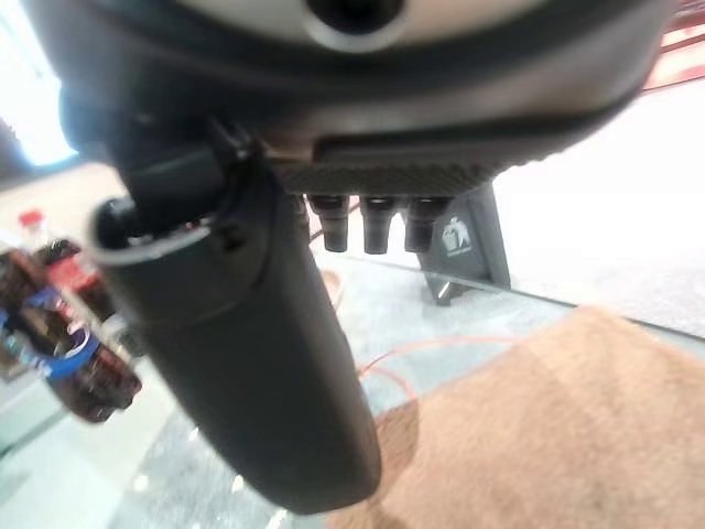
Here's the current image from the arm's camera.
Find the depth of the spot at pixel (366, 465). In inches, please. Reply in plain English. From the viewpoint of this photo, the spot at pixel (366, 465) is 4.5 in away.
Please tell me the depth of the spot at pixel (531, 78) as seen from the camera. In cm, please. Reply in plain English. Measured from the camera, the spot at pixel (531, 78) is 4.9 cm away.
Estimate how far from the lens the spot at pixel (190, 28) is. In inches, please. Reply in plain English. Relative to the camera, the spot at pixel (190, 28) sits at a depth of 1.7 in.
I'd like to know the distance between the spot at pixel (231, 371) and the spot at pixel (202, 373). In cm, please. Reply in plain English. The distance of the spot at pixel (231, 371) from the spot at pixel (202, 373) is about 0.6 cm.
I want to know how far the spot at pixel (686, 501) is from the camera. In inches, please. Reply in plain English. Measured from the camera, the spot at pixel (686, 501) is 5.2 in away.
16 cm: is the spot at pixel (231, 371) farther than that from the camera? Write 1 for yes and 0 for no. 0
